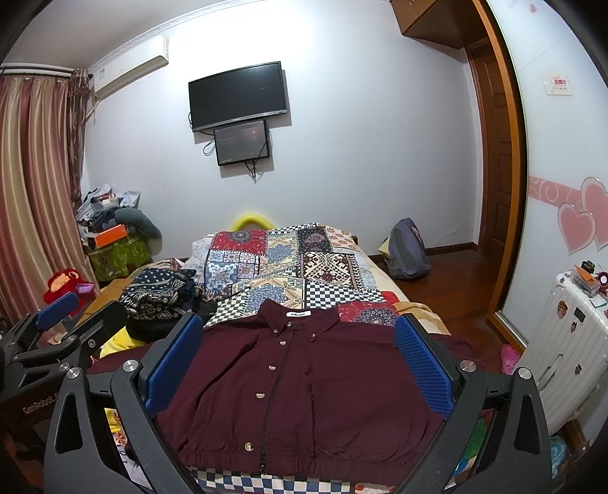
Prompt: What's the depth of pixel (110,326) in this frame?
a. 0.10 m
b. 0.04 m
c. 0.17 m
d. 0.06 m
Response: a

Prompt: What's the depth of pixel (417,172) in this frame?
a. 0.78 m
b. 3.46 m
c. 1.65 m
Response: c

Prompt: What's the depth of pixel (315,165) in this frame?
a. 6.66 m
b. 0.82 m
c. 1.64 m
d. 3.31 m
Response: c

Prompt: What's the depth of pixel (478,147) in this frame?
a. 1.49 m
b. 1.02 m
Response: a

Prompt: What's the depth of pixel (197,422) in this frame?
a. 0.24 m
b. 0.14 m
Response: a

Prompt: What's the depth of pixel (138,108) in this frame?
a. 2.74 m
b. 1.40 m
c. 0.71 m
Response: b

